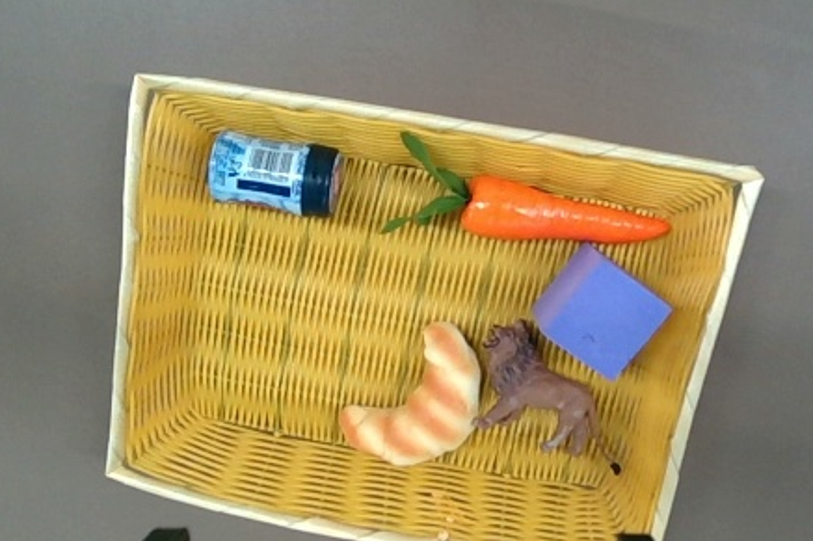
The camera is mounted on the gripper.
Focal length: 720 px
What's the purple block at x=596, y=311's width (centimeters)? 7.3
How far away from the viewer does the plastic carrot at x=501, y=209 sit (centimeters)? 47.6
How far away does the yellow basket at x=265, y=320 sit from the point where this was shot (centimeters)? 53.4
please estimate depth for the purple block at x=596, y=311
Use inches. 18.2
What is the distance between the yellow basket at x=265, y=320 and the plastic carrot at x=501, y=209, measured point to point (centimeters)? 19.6
